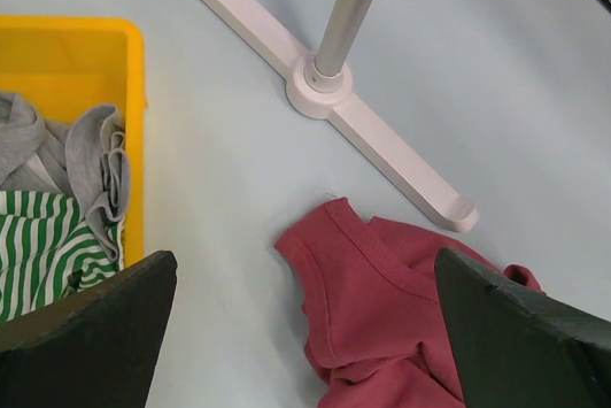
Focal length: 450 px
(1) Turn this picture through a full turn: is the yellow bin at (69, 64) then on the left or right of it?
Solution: Left
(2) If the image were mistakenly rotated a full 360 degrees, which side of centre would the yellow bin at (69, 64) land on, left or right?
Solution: Left
